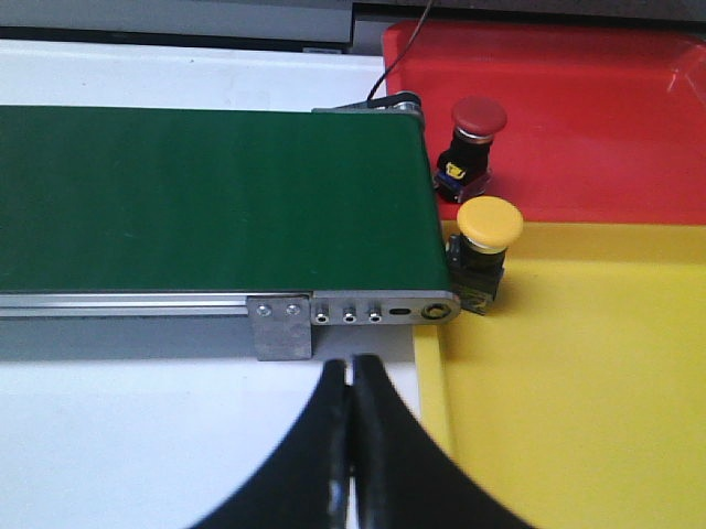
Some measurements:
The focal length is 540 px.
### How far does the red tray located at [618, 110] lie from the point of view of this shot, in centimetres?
The camera is 51.5 centimetres from the red tray located at [618, 110].

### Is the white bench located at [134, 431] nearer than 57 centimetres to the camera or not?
yep

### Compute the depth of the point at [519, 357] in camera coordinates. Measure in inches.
Estimated at 13.5 inches.

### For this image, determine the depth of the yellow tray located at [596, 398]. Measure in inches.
It's roughly 13.0 inches from the lens.

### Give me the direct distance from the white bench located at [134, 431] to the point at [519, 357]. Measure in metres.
Close to 0.233 metres.

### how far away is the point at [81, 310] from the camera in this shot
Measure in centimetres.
The camera is 28.4 centimetres from the point at [81, 310].

